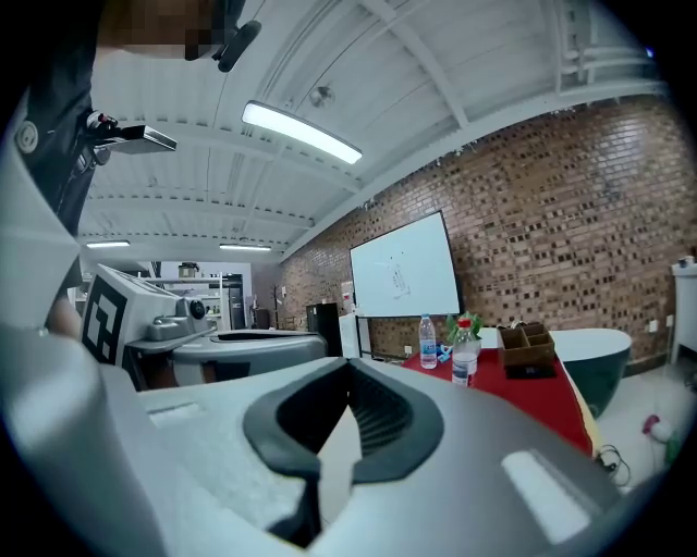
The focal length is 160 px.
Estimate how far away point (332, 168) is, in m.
2.177
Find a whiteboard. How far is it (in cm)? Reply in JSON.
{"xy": [403, 270], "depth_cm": 160.1}
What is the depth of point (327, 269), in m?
3.140
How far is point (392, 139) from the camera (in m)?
1.738
